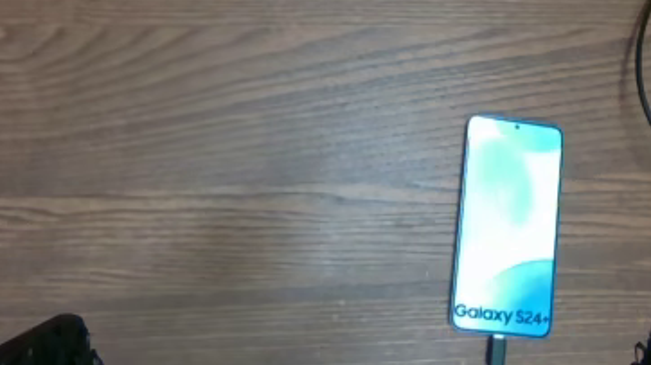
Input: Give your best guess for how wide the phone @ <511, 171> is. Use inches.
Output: 2.9 inches.
